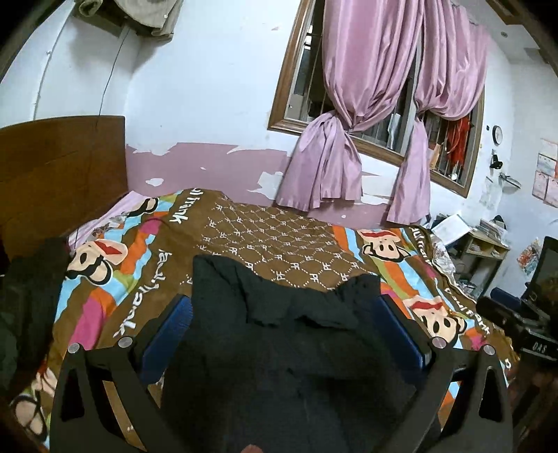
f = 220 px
The actual distance between the surface at (449, 321) and the surface at (174, 249) is close to one hundred seven centimetres.
The depth of the surface at (295, 107) is one hundred nine centimetres.
The distance from the camera to the surface at (319, 283) is sixty-four centimetres.
